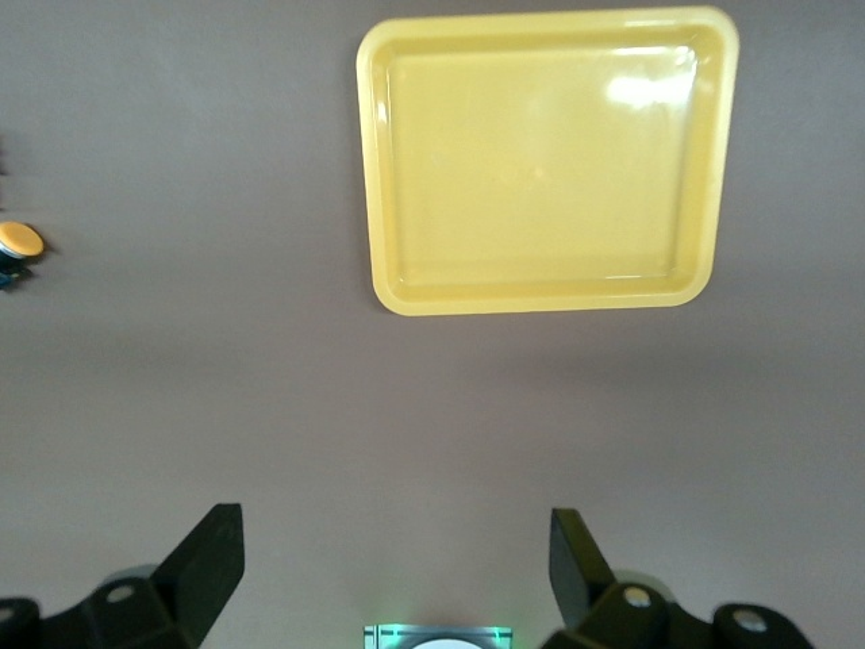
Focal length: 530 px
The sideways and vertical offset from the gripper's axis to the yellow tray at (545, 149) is twelve centimetres right and nineteen centimetres up.
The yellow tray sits fifty centimetres from the camera.
